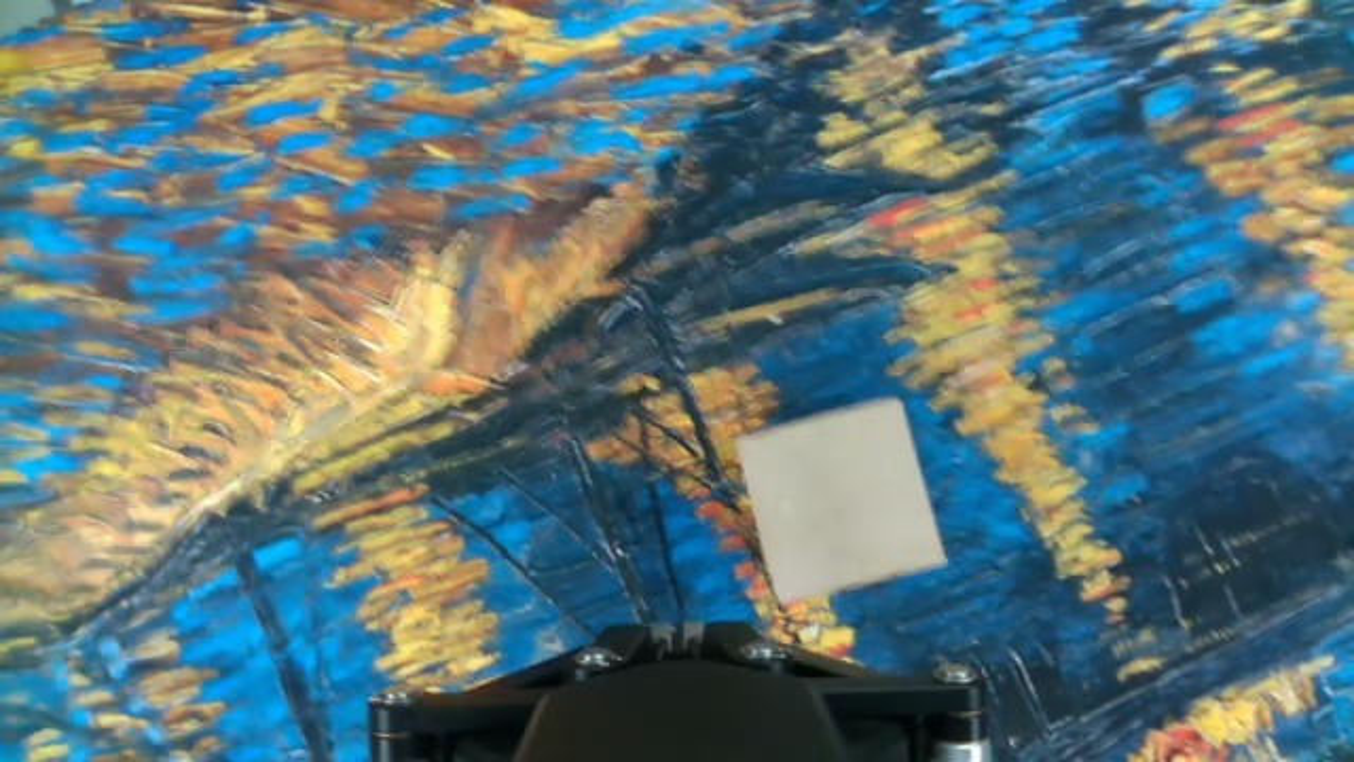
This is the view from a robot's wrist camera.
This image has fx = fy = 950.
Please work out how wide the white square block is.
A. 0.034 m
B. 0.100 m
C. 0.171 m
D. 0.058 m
D

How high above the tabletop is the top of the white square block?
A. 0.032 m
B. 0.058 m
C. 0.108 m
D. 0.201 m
B

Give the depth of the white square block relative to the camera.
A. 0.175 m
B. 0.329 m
B

